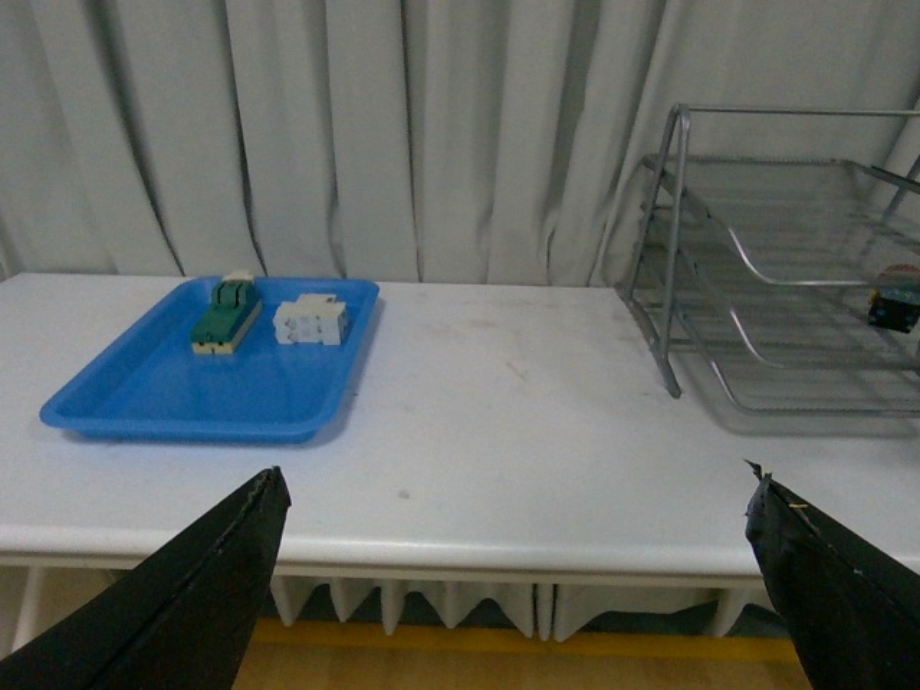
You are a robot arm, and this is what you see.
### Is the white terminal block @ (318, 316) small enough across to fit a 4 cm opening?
No.

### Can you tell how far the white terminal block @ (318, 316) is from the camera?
~64.3 cm.

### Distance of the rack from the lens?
~68.8 cm.

